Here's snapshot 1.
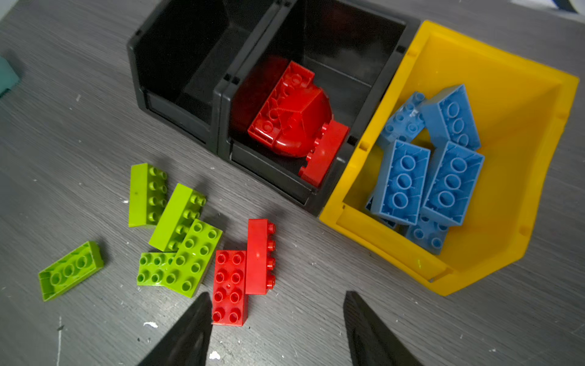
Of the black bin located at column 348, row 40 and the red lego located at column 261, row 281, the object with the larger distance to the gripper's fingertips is the black bin.
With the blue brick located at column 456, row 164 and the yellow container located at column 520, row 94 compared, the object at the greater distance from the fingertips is the yellow container.
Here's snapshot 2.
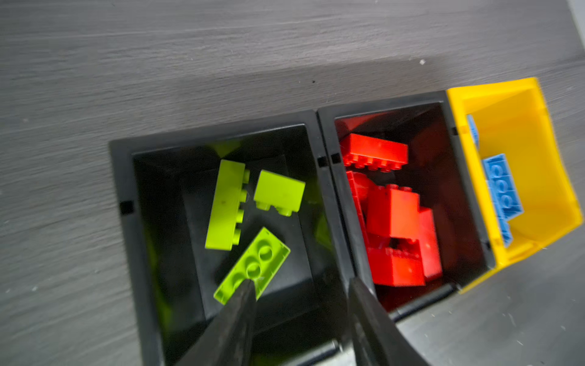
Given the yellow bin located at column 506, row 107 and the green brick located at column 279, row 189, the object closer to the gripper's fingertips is the green brick.
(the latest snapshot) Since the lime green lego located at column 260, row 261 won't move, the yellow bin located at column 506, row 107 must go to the left in the image to meet it.
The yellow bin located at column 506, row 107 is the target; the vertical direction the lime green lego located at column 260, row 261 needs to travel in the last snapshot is up.
